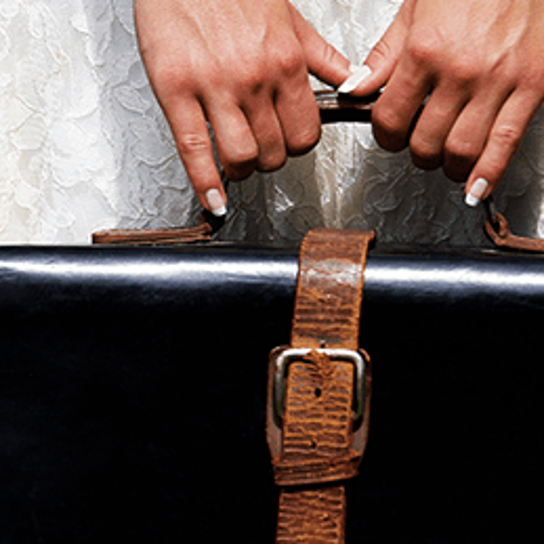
The metal buckle at 303,353 has a depth from the camera of 29.9 inches.
Point 181,360 has a depth from the camera of 30.9 inches.
Point 400,274 has a depth from the camera of 30.4 inches.
Point 316,171 has a depth from the camera of 36.5 inches.
Point 351,103 has a depth from the camera of 33.3 inches.
